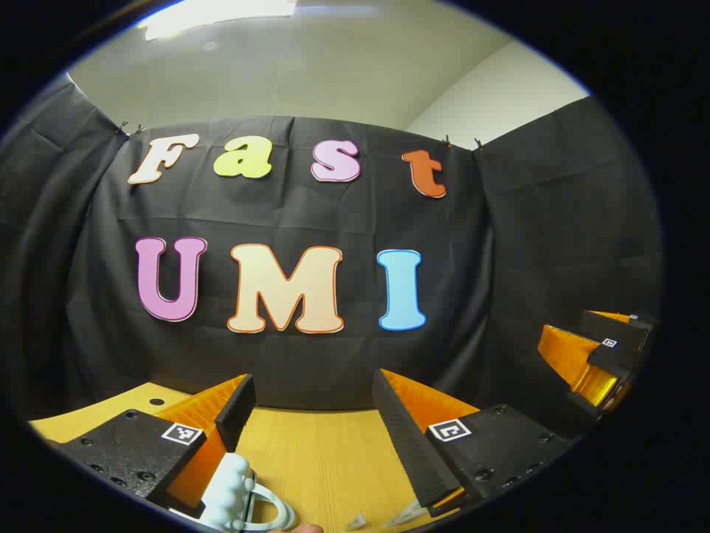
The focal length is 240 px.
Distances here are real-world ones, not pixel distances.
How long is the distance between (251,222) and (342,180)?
36.4 cm

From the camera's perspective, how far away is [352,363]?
0.675 m

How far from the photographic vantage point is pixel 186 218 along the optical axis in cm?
62.6

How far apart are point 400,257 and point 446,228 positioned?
23.7 cm

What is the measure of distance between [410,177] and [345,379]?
0.851 m

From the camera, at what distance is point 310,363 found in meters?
0.649

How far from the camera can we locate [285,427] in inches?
20.06

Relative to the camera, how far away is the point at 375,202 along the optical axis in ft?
2.622

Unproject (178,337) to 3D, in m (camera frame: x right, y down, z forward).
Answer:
(-0.547, 0.261, 0.563)

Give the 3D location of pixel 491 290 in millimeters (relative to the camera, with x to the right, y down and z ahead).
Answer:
(511, 95, 769)

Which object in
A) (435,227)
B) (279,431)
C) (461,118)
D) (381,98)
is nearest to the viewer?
(279,431)

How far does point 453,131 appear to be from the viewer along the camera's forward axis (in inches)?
57.45

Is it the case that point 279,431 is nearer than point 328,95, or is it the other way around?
point 279,431

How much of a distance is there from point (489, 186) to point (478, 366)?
2.650 ft

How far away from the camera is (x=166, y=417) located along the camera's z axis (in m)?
0.057

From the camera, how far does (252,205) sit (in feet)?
2.268

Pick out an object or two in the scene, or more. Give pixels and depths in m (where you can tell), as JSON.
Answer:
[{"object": "black cloth wall", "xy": [505, 259], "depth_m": 0.769}, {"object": "wooden counter", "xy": [313, 451]}, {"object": "looped handle", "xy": [239, 496]}]

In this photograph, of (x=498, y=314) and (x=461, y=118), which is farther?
(x=461, y=118)
